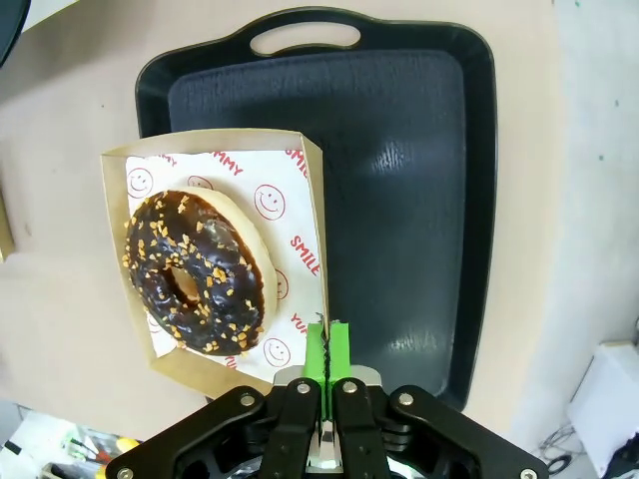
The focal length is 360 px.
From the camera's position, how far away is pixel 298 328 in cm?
17.8

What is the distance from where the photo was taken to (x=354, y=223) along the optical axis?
30.8 centimetres

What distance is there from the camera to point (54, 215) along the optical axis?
333 millimetres

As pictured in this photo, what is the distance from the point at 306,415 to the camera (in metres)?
0.090

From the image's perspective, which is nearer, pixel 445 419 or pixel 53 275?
pixel 445 419

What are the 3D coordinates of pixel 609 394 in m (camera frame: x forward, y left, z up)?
(1.185, -1.333, -0.676)

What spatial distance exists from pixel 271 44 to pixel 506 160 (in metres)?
0.220

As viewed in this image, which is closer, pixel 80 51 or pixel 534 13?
pixel 534 13

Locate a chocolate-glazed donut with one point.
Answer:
(195, 270)

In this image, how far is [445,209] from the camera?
0.976 feet

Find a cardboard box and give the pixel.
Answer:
[289,205]

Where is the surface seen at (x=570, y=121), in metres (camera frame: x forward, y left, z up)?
(1.007, -0.882, 0.447)

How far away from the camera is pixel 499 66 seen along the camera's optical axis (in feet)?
0.825

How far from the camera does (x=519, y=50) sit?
243mm

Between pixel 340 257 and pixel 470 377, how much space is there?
18.5 centimetres

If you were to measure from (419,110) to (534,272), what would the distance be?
0.644ft

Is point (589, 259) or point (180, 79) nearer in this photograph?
point (180, 79)

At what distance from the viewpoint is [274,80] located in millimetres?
269

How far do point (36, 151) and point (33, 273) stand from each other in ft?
0.543
